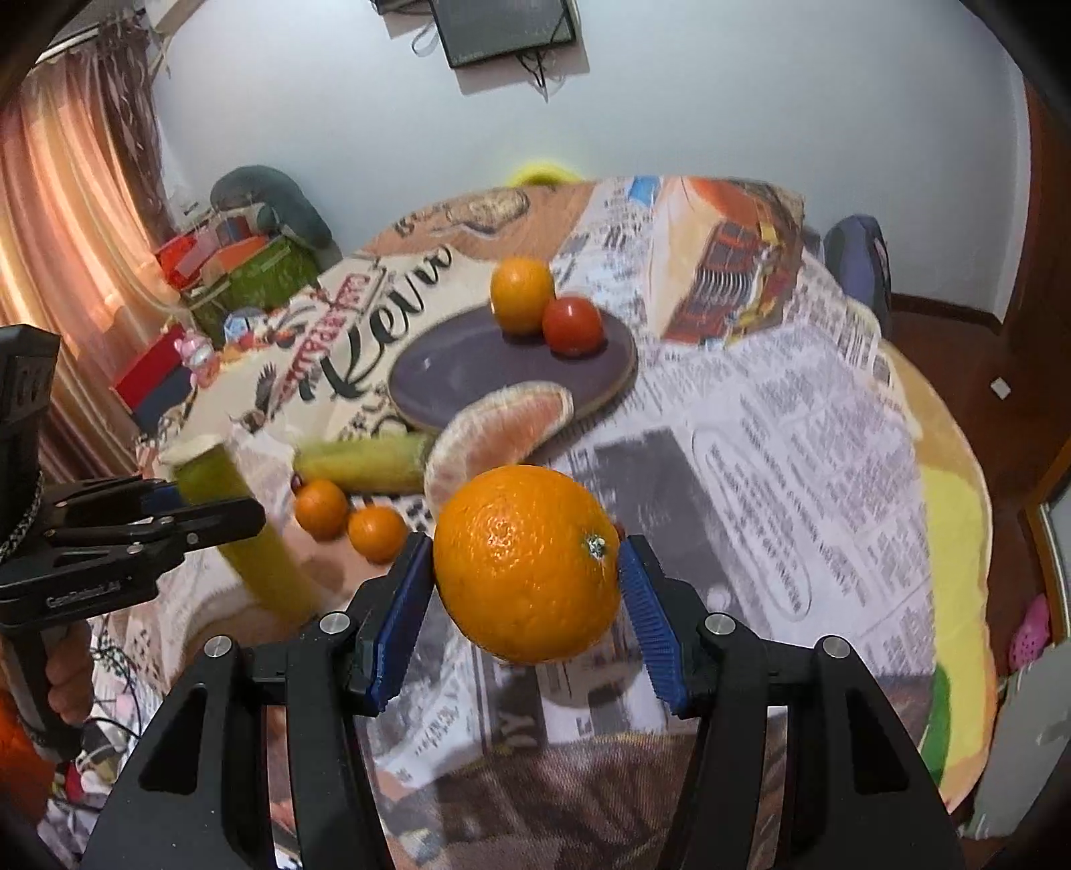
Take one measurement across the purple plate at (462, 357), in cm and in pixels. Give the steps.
Actual size ≈ 19.3 cm
Edge pixels: (389, 375), (636, 352)
Apparent size = √((636 − 389)² + (375 − 352)²) = 248 px
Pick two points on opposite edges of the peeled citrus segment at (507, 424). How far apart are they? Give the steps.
Actual size ≈ 9.8 cm
Edge pixels: (424, 480), (564, 387)
Apparent size = √((564 − 424)² + (480 − 387)²) = 168 px
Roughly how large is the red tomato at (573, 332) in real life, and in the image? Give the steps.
Actual size ≈ 4.8 cm
Edge pixels: (566, 296), (578, 356)
Apparent size = √((578 − 566)² + (356 − 296)²) = 61 px
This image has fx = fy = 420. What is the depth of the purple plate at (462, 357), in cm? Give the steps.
Distance = focal length × actual size / apparent size = 420 × 19.3 / 248 = 32.7 cm
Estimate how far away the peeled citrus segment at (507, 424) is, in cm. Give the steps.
Distance = focal length × actual size / apparent size = 420 × 9.8 / 168 = 24.5 cm
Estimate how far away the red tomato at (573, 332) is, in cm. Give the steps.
Distance = focal length × actual size / apparent size = 420 × 4.8 / 61 = 33.0 cm
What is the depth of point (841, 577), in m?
0.155
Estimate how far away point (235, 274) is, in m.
1.135
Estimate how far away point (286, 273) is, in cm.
134.2
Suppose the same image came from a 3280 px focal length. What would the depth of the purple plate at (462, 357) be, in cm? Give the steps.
Distance = focal length × actual size / apparent size = 3280 × 19.3 / 248 = 255.3 cm
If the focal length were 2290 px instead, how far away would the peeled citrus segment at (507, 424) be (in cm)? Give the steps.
Distance = focal length × actual size / apparent size = 2290 × 9.8 / 168 = 133.6 cm
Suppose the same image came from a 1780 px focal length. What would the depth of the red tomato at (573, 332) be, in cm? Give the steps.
Distance = focal length × actual size / apparent size = 1780 × 4.8 / 61 = 140.1 cm
